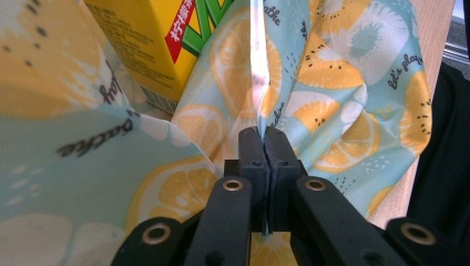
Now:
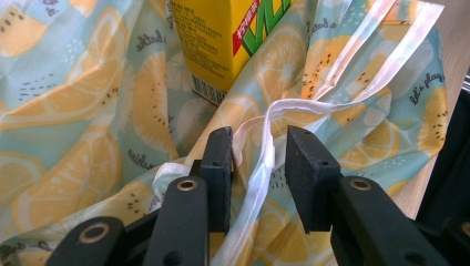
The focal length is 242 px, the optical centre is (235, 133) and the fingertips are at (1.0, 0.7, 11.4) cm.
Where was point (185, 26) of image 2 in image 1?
[112, 31]
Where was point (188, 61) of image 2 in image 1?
[131, 71]
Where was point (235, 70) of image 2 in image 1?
[181, 77]
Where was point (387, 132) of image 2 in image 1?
[366, 125]
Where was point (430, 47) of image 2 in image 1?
[404, 24]
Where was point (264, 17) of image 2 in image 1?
[207, 8]
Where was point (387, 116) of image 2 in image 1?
[364, 107]
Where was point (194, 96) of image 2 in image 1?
[150, 108]
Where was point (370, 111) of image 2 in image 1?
[347, 106]
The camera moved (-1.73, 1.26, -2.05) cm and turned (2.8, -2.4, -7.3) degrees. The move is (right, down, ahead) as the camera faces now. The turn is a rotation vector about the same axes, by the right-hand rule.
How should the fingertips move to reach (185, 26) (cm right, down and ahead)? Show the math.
Same point in image 1: (112, 31)
Lens distortion: small
With the camera's turn undone = (112, 31) rotated by (-2.8, 2.4, 7.3) degrees = (139, 33)
Parallax in x = 139 − 185 = -46 px
Pixels from centre = 139 − 235 = -96 px
Depth = (focal length × move right − pixels from centre × move ahead) ÷ parallax = (242 × (-1.73) − (-96) × (-2.05)) ÷ (-46) = (-418.66 − 196.8) ÷ (-46) = -615.46 ÷ (-46) = 13.4 cm
Right of the camera = (x − centre x) × depth ÷ focal length = (185 − 235) × 13.4 ÷ 242 = -2.8 cm
Down from the camera = (y − centre y) × depth ÷ focal length = (26 − 133) × 13.4 ÷ 242 = -5.9 cm
From the fingertips = (right, down, depth) − fingertips = (-2.8, -5.9, 13.4) − (1.0, 0.7, 11.4) = (-3.8, -6.6, 2.0) cm
Between the fingers? no
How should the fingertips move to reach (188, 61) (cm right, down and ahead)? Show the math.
Same point in image 1: (131, 71)
Lens distortion: small
With the camera's turn undone = (131, 71) rotated by (-2.8, 2.4, 7.3) degrees = (152, 73)
Parallax in x = 152 − 188 = -36 px
Pixels from centre = 152 − 235 = -83 px
Depth = (focal length × move right − pixels from centre × move ahead) ÷ parallax = (242 × (-1.73) − (-83) × (-2.05)) ÷ (-36) = (-418.66 − 170.15) ÷ (-36) = -588.81 ÷ (-36) = 16.4 cm
Right of the camera = (x − centre x) × depth ÷ focal length = (188 − 235) × 16.4 ÷ 242 = -3.2 cm
Down from the camera = (y − centre y) × depth ÷ focal length = (61 − 133) × 16.4 ÷ 242 = -4.9 cm
From the fingertips = (right, down, depth) − fingertips = (-3.2, -4.9, 16.4) − (1.0, 0.7, 11.4) = (-4.2, -5.6, 5.0) cm
Between the fingers? no
